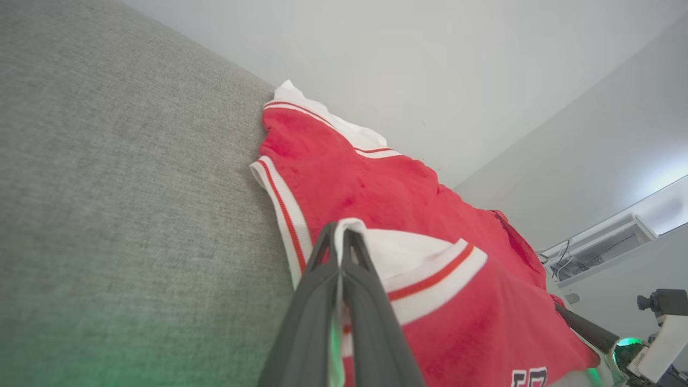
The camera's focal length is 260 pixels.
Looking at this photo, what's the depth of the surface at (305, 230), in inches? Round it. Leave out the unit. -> 5
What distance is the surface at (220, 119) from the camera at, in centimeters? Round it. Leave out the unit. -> 15
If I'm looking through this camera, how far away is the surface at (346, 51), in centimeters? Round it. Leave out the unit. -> 42
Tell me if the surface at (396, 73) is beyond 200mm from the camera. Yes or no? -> yes
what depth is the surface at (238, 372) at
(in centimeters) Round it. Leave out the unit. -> 8
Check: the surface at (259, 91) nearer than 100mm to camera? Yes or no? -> no
